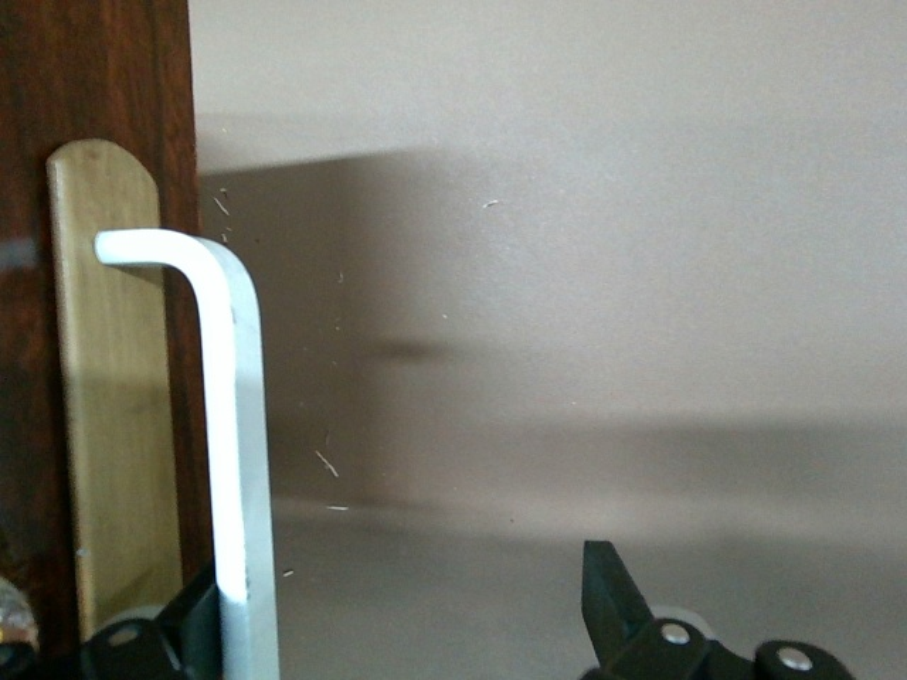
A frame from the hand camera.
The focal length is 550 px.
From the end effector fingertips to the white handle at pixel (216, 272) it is 10.0 centimetres.
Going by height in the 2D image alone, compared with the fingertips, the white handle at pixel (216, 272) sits higher.
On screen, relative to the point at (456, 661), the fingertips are higher.
